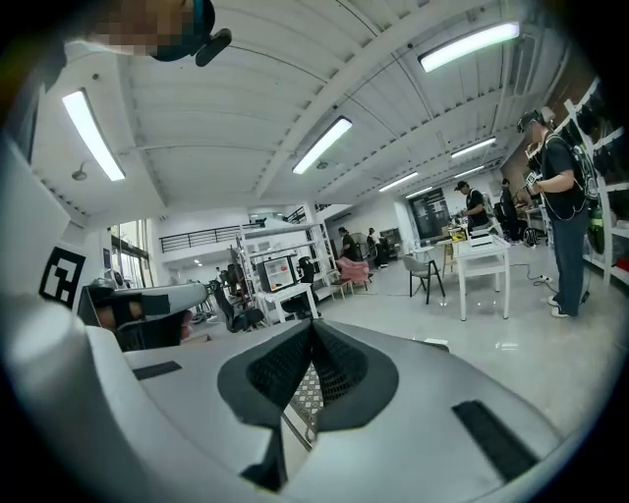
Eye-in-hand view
1. the depth at the surface at 389,275?
Roughly 3.64 m from the viewpoint.
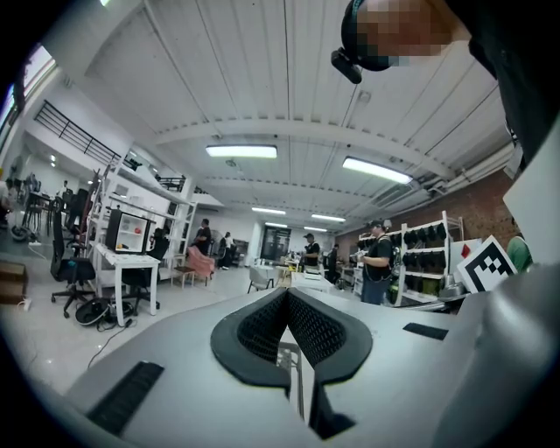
2. the depth at the surface at 185,171?
Roughly 2.74 m from the viewpoint.
